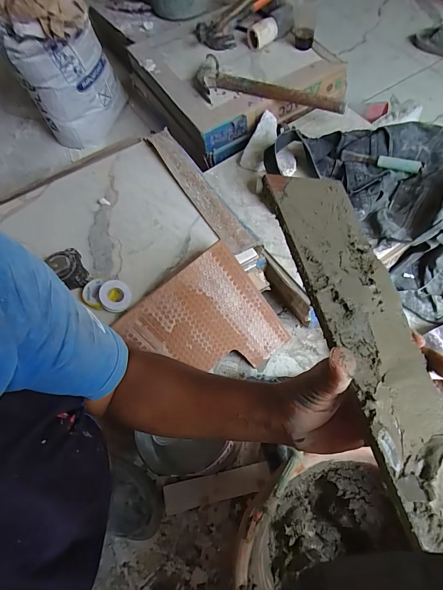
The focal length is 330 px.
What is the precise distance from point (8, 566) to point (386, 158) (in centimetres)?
79.4

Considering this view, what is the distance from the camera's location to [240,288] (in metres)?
0.603

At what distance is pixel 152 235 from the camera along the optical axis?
657mm

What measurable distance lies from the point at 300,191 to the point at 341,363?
152 millimetres

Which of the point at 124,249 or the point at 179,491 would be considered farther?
the point at 124,249

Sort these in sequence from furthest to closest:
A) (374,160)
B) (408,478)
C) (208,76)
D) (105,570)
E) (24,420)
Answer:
(208,76) → (374,160) → (105,570) → (24,420) → (408,478)

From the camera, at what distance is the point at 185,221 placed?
2.186 feet

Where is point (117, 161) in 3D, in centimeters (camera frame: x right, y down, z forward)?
(-22.5, -28.8, 78.7)

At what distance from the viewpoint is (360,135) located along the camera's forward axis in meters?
0.717

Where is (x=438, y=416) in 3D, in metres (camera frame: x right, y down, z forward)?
(0.167, 0.093, 0.231)

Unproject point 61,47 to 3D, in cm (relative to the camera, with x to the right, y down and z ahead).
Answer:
(-38.4, -59.5, 91.0)

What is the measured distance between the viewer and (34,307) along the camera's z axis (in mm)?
264

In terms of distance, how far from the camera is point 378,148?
2.223 ft

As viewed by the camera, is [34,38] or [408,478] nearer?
[408,478]

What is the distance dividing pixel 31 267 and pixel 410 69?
4.205ft

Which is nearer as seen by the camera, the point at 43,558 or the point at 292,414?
the point at 43,558

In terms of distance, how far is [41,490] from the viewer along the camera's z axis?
21.0cm

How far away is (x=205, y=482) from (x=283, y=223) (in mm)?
481

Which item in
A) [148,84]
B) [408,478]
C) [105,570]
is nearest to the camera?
[408,478]

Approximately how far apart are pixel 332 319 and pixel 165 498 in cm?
47.8

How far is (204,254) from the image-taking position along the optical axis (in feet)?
1.885

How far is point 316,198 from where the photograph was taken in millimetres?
280

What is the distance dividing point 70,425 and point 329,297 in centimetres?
23.1
